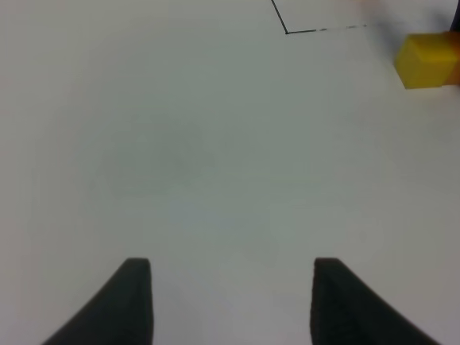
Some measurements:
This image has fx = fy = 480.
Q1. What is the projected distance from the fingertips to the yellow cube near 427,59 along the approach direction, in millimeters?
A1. 372 millimeters

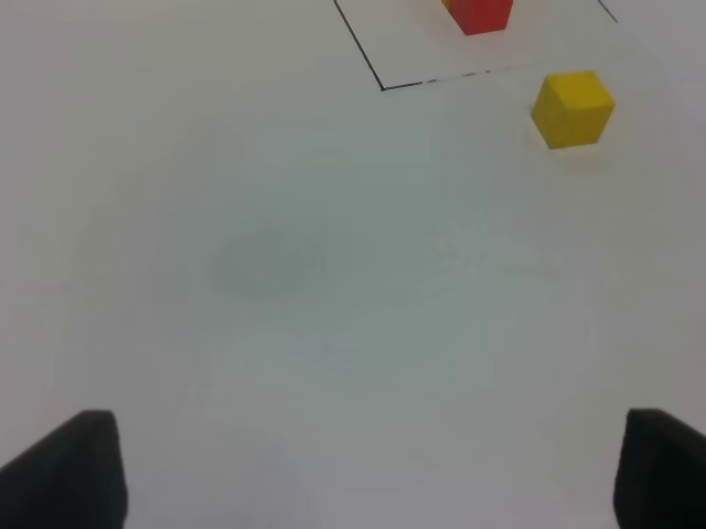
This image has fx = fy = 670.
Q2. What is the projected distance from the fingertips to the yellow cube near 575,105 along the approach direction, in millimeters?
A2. 390 millimeters

